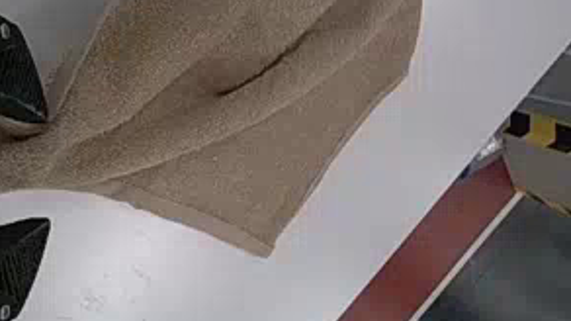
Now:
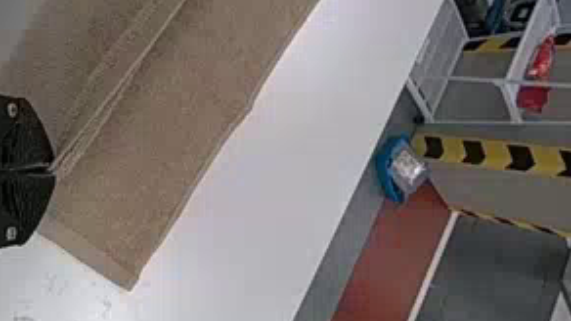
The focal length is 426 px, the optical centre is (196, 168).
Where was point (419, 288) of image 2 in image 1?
[457, 260]
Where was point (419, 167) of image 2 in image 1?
[494, 143]
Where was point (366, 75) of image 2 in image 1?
[474, 96]
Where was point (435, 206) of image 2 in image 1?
[502, 184]
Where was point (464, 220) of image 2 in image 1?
[527, 202]
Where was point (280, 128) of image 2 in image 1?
[358, 156]
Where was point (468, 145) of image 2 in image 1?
[560, 130]
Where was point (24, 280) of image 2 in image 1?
[64, 302]
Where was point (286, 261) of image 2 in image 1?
[331, 284]
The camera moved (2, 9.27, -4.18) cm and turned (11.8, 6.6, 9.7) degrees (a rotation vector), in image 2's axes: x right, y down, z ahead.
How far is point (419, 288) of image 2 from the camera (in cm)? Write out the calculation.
Same point in image 1: (457, 260)
Lens distortion: small
Corrected for the turn = (457, 260) rotated by (-11.8, -6.6, -9.7) degrees = (425, 305)
Disparity in y = 305 − 288 = 17 px
Pixels from centre = 305 − 168 = 137 px
Depth = (focal length × move down − pixels from centre × move ahead) / disparity = (426 × 9.27 − 137 × (-4.18)) / 17 = (3949.02 − (-572.66)) / 17 = 4521.68 / 17 = 266.0 cm
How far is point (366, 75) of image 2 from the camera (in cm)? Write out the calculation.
Same point in image 1: (474, 96)
Lens distortion: small
Corrected for the turn = (474, 96) rotated by (-11.8, -6.6, -9.7) degrees = (396, 148)
Disparity in y = 148 − 75 = 73 px
Pixels from centre = 148 − 168 = -20 px
Depth = (focal length × move down − pixels from centre × move ahead) / disparity = (426 × 9.27 − (-20) × (-4.18)) / 73 = (3949.02 − 83.6) / 73 = 3865.42 / 73 = 53.0 cm
